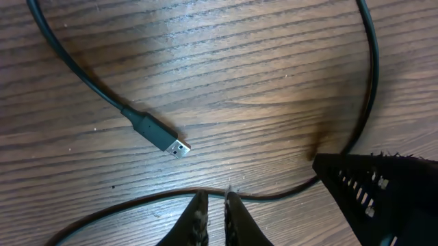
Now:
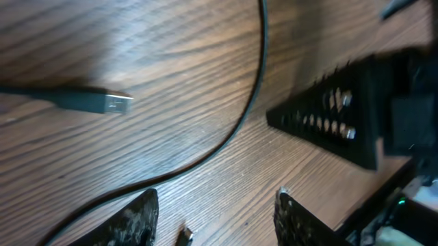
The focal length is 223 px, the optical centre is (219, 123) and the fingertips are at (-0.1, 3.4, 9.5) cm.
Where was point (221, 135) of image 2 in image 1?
[258, 185]
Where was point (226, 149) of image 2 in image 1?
[258, 200]
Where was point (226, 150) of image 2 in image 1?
[258, 201]
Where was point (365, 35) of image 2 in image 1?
[423, 123]
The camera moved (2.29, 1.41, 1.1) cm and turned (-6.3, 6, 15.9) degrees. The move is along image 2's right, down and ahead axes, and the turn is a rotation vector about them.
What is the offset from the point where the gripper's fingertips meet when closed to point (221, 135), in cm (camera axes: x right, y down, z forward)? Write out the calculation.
In image 1: (258, 185)
Lens distortion: small
Without the rotation = (258, 185) rotated by (6.3, -6, -15.9) degrees = (246, 149)
Shift in x = 246 − 221 = 25 px
Pixels from centre = 246 − 219 = 27 px
Depth = (focal length × move right − pixels from centre × move ahead) / shift = (223 × 2.29 − 27 × 1.1) / 25 = (510.67 − 29.7) / 25 = 480.97 / 25 = 19.2 cm
Right of the camera = (x − centre x) × depth / focal length = (221 − 219) × 19.2 / 223 = 0.2 cm
Down from the camera = (y − centre y) × depth / focal length = (135 − 123) × 19.2 / 223 = 1.0 cm
From the fingertips = (right, down, depth) − fingertips = (0.2, 1.0, 19.2) − (-0.1, 3.4, 9.5) = (0.3, -2.4, 9.7) cm
Between the fingers? no
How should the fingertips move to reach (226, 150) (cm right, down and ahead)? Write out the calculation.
In image 1: (258, 201)
Lens distortion: small
Without the rotation = (258, 201) rotated by (6.3, -6, -15.9) degrees = (249, 164)
Shift in x = 249 − 226 = 23 px
Pixels from centre = 249 − 219 = 30 px
Depth = (focal length × move right − pixels from centre × move ahead) / shift = (223 × 2.29 − 30 × 1.1) / 23 = (510.67 − 33) / 23 = 477.67 / 23 = 20.8 cm
Right of the camera = (x − centre x) × depth / focal length = (226 − 219) × 20.8 / 223 = 0.7 cm
Down from the camera = (y − centre y) × depth / focal length = (150 − 123) × 20.8 / 223 = 2.5 cm
From the fingertips = (right, down, depth) − fingertips = (0.7, 2.5, 20.8) − (-0.1, 3.4, 9.5) = (0.8, -0.9, 11.3) cm
Between the fingers? no
